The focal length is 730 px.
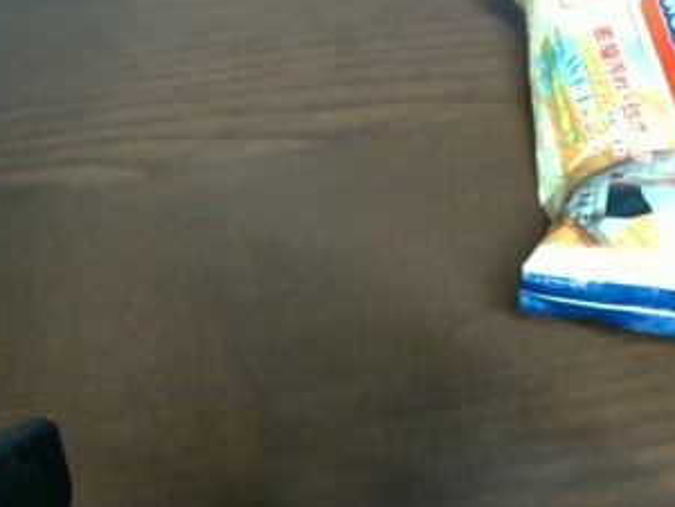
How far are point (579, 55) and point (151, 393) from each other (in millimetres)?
200

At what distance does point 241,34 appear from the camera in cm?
36.7

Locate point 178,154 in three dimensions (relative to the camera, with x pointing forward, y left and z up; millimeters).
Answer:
(318, 67, 43)

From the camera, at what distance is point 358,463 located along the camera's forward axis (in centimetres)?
22.7

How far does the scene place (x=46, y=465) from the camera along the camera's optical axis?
101 mm

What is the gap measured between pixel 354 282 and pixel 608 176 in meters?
0.097

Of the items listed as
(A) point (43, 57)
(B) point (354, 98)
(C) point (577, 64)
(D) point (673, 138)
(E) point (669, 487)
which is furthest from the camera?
(A) point (43, 57)

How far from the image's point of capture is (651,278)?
0.663 ft

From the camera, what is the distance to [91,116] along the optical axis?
34.0 cm

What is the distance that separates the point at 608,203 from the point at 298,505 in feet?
0.426

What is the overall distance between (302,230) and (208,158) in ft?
0.197

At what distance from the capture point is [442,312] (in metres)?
0.255

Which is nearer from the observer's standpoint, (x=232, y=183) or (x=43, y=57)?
(x=232, y=183)

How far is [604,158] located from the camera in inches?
10.01

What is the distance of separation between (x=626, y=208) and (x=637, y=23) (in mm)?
95

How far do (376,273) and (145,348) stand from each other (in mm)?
84

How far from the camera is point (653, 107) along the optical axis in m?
0.253

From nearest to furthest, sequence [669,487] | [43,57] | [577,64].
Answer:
[669,487] → [577,64] → [43,57]

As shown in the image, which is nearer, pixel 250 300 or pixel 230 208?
pixel 250 300

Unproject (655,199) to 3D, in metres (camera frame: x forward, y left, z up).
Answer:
(0.213, -0.097, 0.016)

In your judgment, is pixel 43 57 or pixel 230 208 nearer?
pixel 230 208

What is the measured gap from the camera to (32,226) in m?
0.302

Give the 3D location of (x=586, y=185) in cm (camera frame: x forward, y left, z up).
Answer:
(24.1, -8.5, 2.3)
